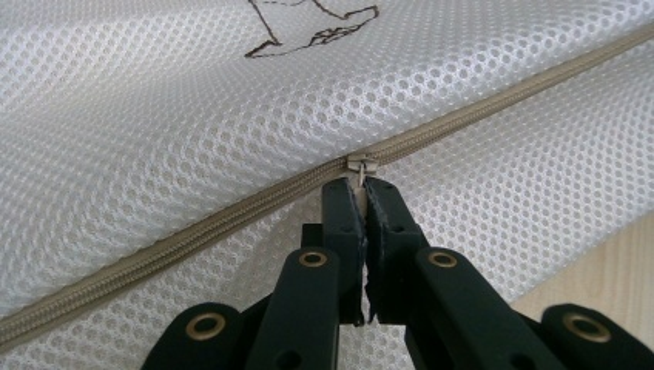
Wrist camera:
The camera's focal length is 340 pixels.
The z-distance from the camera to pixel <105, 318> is 87 millimeters.
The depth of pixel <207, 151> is 88 millimeters.
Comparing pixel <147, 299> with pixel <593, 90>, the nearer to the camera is pixel <147, 299>.
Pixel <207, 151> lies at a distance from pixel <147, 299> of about 44 millimeters.
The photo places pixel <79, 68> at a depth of 139 millimeters.
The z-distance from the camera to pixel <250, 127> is 89 millimeters.
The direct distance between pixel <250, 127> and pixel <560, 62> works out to 100 millimeters.
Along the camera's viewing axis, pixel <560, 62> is 107 millimeters out.
